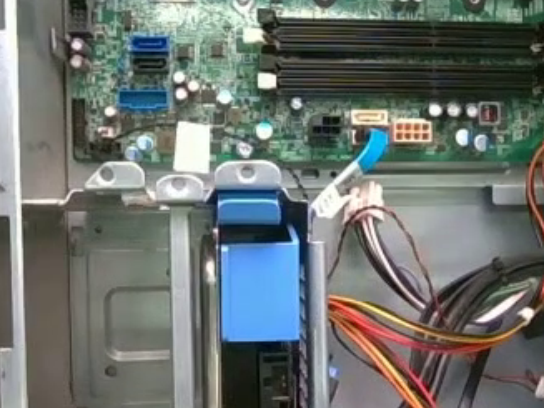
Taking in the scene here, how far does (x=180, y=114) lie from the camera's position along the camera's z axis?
32.0 cm

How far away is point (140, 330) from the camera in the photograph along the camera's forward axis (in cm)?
33.3

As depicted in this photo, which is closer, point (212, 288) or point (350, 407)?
point (212, 288)

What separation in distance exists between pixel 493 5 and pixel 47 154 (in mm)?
229

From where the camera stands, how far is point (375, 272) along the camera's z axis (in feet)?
1.101

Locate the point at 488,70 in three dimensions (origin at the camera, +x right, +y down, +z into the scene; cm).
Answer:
(10.8, -6.7, 32.7)

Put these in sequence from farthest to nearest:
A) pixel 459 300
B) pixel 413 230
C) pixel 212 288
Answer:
pixel 413 230 > pixel 459 300 > pixel 212 288

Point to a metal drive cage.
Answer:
[118,323]

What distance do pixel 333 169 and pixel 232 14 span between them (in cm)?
9.0

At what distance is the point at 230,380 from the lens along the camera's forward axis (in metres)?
0.183

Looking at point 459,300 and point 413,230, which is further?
point 413,230

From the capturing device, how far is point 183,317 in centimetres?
18.1

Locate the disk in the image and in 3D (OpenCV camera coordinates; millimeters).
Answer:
(262, 287), at (-3, 23, 179)

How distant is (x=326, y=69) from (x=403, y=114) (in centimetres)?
4.4

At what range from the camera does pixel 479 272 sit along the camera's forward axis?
0.292m

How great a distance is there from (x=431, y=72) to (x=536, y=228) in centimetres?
9.4

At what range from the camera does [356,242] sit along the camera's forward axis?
1.098 feet

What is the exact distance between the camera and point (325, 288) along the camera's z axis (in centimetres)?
19.2

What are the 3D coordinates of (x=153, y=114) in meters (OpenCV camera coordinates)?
(-0.056, -0.043, 0.319)
